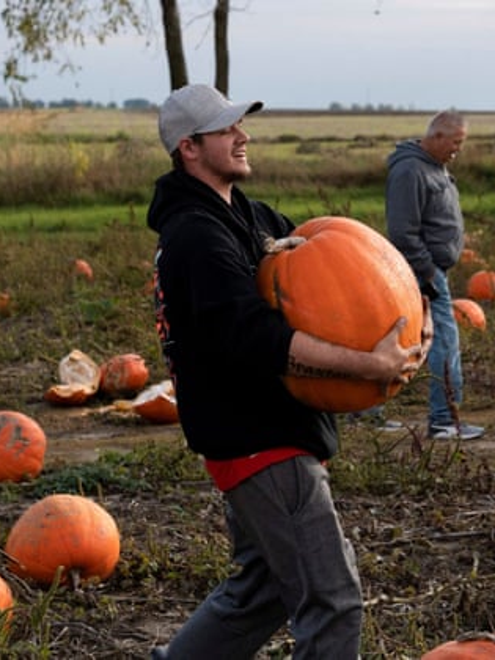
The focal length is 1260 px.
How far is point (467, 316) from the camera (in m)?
11.602
